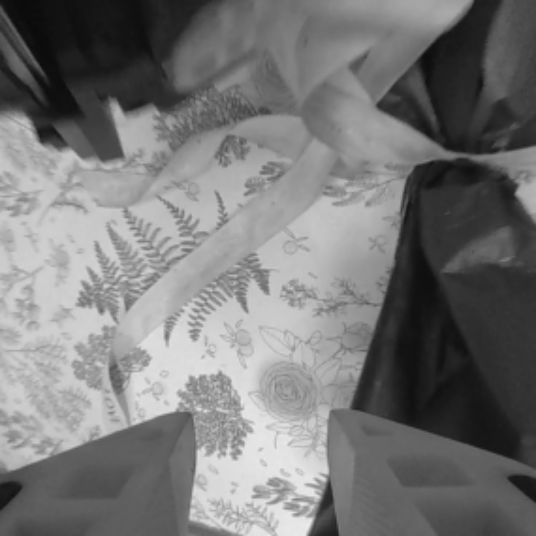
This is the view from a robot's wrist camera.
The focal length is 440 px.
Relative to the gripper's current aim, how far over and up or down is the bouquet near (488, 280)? right by 8.2 centimetres / up by 0.2 centimetres
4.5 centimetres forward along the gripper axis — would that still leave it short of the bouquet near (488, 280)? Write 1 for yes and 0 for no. 1
